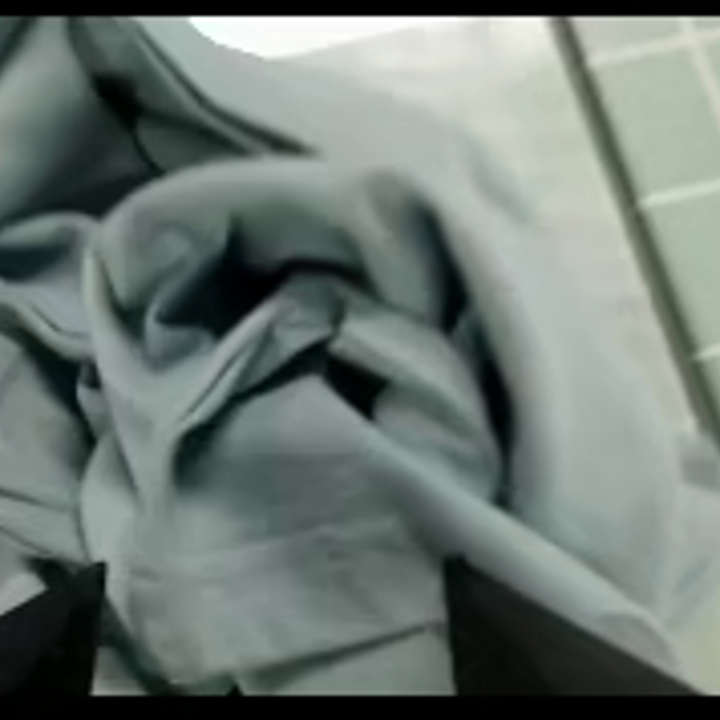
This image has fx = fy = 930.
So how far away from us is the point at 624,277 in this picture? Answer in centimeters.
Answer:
28.7 centimeters
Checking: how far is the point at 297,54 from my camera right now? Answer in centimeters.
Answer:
29.9 centimeters
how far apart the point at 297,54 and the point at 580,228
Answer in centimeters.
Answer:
10.4 centimeters
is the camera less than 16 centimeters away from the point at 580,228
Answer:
No
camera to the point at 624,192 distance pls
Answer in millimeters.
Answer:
297 millimeters
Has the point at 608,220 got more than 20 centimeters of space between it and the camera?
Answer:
Yes
